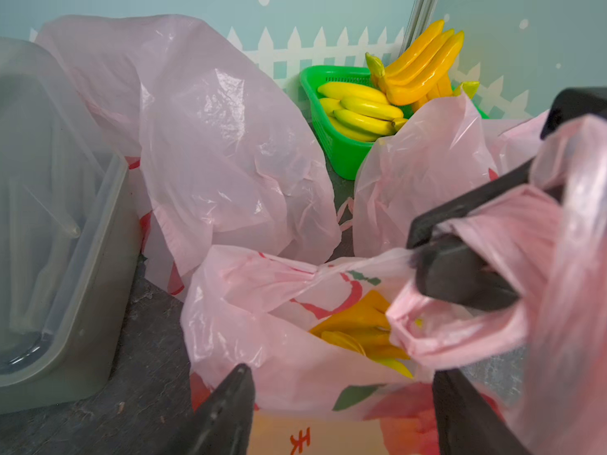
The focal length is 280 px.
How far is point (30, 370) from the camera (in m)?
0.17
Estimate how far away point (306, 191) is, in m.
0.30
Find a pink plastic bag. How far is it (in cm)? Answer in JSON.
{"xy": [186, 107], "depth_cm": 21.9}
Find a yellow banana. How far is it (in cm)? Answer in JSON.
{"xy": [403, 95], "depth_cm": 57.7}
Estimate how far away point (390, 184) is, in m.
0.34
